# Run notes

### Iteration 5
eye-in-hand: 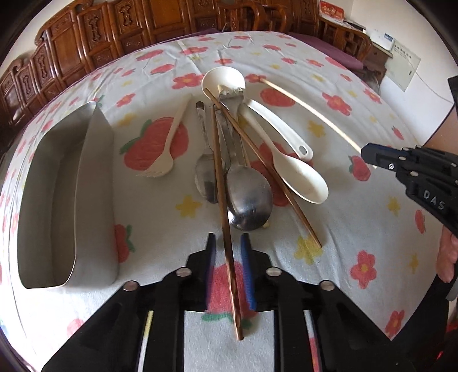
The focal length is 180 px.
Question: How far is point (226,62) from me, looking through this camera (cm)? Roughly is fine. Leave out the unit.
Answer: 27

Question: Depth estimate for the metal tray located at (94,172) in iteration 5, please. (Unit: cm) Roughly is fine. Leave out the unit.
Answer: 12

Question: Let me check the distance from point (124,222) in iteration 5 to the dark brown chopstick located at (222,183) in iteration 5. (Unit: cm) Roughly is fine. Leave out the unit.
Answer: 10


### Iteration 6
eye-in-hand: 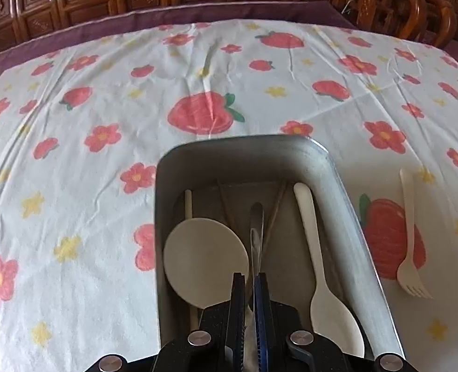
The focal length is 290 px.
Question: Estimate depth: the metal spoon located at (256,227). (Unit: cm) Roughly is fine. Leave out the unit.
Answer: 22


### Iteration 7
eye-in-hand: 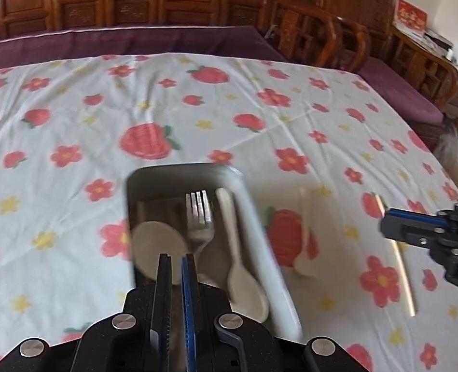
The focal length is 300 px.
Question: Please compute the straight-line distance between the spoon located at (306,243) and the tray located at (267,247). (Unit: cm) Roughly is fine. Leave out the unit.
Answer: 9


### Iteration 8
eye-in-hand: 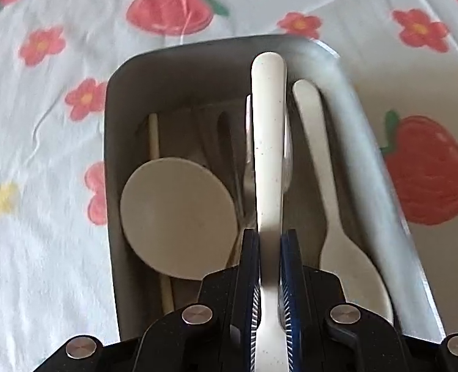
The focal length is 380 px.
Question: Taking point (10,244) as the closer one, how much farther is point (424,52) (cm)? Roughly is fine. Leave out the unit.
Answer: 6

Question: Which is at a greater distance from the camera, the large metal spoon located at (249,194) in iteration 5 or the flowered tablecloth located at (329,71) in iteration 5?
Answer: flowered tablecloth

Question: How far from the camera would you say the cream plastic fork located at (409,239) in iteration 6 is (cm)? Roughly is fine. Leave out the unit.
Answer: 21

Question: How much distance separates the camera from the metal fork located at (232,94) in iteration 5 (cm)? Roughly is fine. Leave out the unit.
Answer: 17

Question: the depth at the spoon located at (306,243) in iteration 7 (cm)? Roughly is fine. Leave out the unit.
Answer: 33

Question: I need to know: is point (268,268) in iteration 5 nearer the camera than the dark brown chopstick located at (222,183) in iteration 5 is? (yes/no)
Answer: yes

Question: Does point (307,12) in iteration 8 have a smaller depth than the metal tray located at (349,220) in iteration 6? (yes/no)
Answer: no

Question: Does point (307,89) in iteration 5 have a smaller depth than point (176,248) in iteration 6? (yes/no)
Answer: no

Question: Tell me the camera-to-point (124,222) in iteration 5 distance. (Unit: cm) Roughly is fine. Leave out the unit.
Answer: 14

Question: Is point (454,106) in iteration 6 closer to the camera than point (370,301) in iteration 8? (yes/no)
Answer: no

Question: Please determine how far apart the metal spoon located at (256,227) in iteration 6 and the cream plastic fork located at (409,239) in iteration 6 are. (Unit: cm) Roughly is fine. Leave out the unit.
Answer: 13

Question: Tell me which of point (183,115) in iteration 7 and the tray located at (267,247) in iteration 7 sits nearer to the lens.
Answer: tray located at (267,247) in iteration 7

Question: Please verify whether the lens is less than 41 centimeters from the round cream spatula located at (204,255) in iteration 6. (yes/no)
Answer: yes

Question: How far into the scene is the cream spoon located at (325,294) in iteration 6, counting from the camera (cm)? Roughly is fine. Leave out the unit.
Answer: 18

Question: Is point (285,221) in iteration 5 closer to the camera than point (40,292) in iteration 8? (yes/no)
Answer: yes

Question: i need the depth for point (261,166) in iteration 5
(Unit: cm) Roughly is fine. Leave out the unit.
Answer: 16

